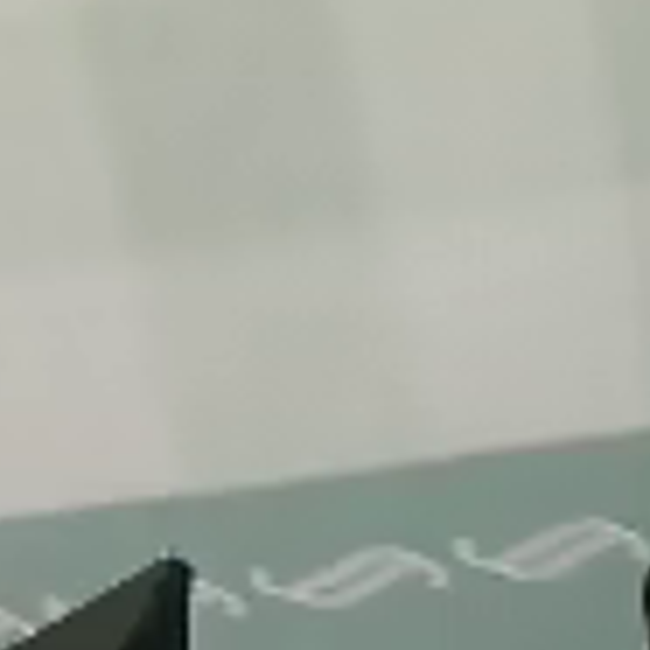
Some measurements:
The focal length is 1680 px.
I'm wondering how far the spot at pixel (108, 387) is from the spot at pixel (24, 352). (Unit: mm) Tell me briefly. approx 15 mm
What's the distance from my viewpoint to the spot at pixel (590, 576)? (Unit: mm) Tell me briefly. 286 mm or so.
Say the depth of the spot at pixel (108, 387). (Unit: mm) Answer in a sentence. I'd say 281 mm.
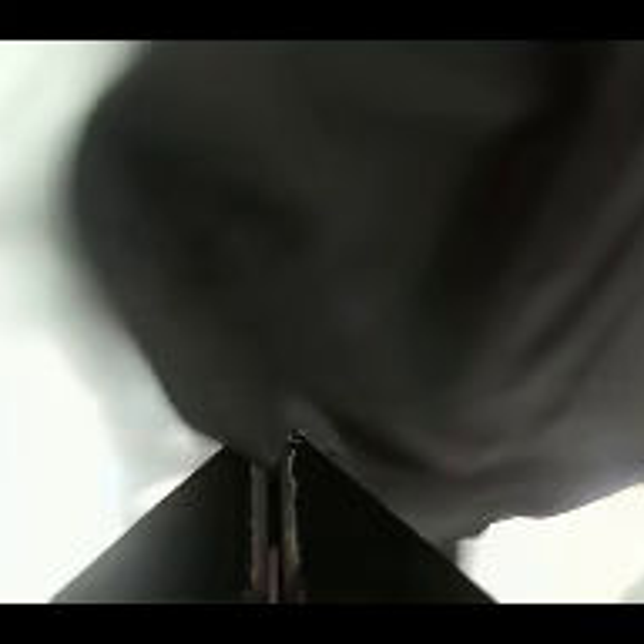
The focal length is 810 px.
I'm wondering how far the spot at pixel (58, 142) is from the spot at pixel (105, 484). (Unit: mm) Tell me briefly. approx 95 mm
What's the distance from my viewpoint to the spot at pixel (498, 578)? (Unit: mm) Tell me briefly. 398 mm or so.
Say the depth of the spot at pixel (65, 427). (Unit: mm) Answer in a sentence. I'd say 197 mm.
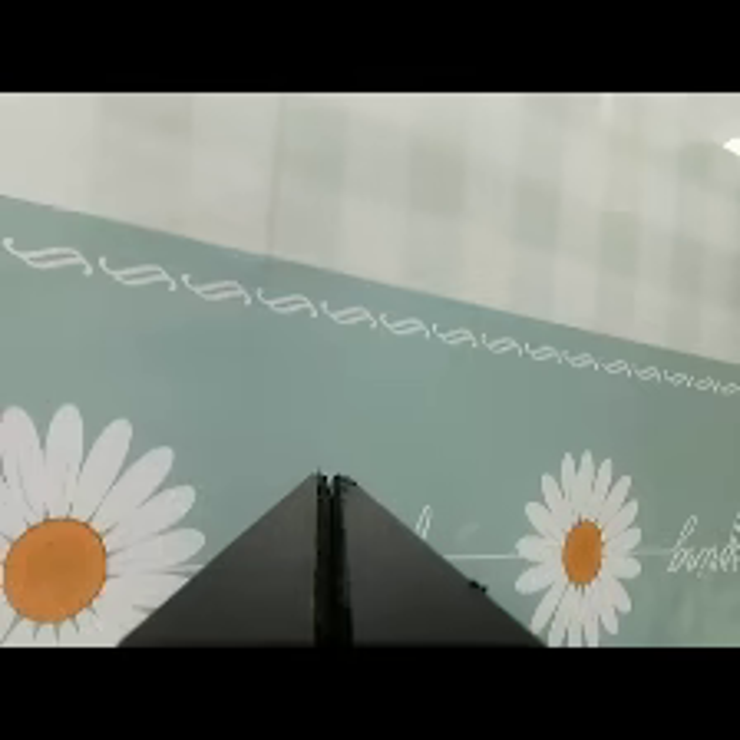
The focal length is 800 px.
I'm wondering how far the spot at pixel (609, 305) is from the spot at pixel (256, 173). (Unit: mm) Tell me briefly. approx 247 mm
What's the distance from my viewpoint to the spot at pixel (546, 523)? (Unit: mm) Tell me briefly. 444 mm or so.
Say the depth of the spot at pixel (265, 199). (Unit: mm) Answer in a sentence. I'd say 342 mm.
